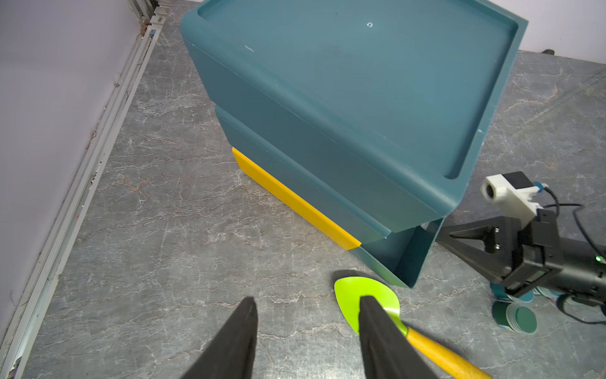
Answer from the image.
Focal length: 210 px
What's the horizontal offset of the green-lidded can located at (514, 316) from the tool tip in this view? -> 0.280 meters right, approximately.
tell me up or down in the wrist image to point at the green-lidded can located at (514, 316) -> Nudge it down.
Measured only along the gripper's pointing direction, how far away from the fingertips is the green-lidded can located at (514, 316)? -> Roughly 0.117 meters.
